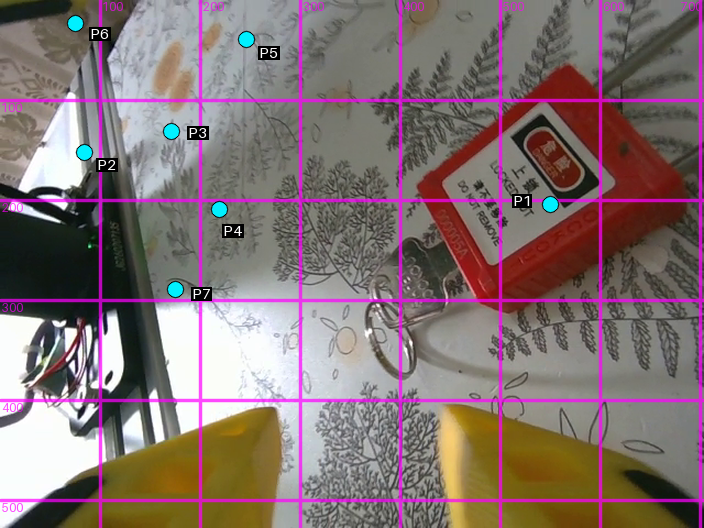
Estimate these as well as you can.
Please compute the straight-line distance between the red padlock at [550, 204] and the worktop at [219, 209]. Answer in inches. Roughly 6.5 in.
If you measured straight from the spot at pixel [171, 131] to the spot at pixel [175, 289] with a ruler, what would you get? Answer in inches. Roughly 4.4 in.
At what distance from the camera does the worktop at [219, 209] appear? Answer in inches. Roughly 8.4 in.
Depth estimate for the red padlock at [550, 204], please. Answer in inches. Roughly 3.6 in.
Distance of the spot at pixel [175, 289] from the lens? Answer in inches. Roughly 8.9 in.
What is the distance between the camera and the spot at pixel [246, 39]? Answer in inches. Roughly 9.3 in.
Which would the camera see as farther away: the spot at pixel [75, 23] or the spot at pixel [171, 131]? The spot at pixel [75, 23].
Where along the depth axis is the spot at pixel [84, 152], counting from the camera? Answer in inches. Roughly 15.3 in.
